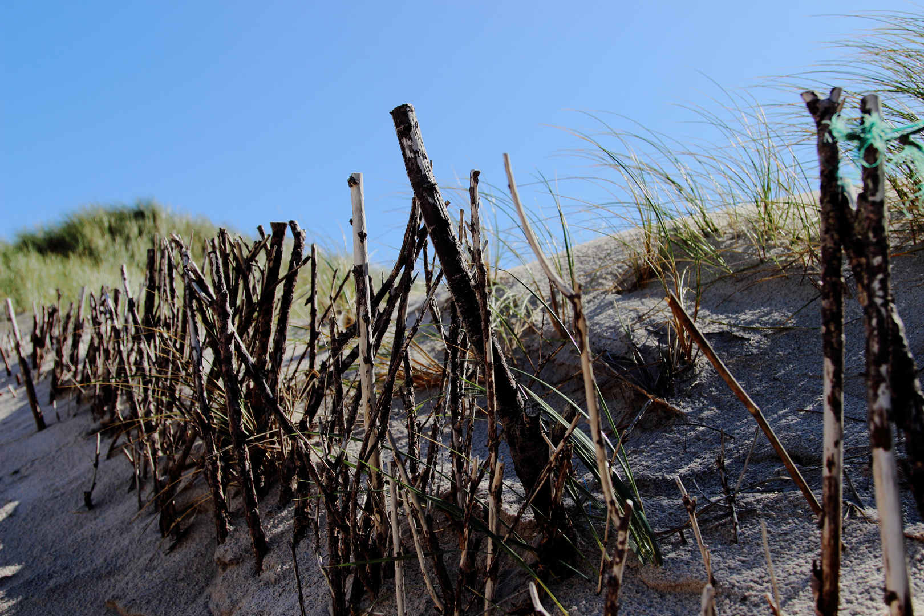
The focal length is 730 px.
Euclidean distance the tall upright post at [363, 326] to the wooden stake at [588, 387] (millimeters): 500
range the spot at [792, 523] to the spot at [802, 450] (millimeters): 239
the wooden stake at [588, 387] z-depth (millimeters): 833
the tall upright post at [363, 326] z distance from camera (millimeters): 1219
